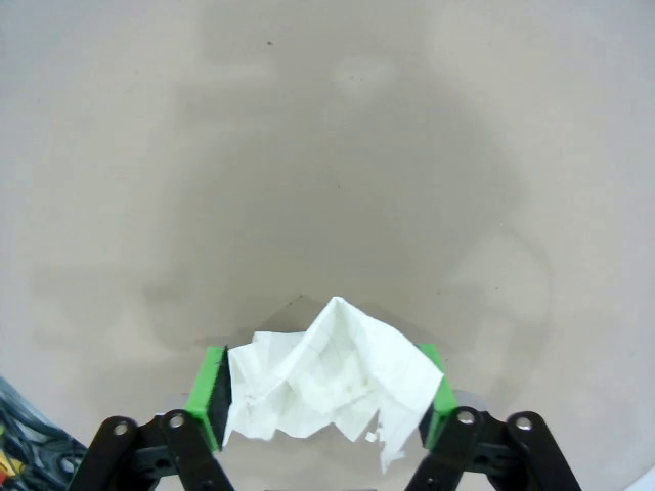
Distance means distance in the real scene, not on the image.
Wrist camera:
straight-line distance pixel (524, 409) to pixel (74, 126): 0.26 m
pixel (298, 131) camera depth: 0.12 m
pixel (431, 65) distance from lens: 0.11 m
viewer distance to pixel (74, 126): 0.12 m
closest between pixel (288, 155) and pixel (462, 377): pixel (288, 155)
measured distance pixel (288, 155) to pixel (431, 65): 0.06 m
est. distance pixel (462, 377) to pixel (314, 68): 0.15 m
